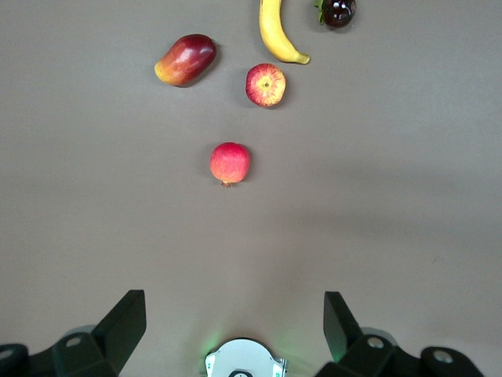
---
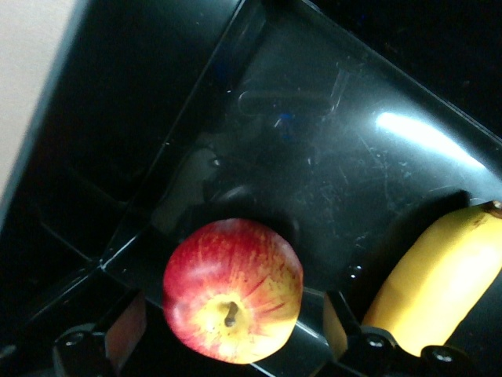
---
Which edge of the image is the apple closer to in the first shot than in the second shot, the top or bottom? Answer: top
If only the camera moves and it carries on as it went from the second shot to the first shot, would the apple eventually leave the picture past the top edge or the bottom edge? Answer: the top edge
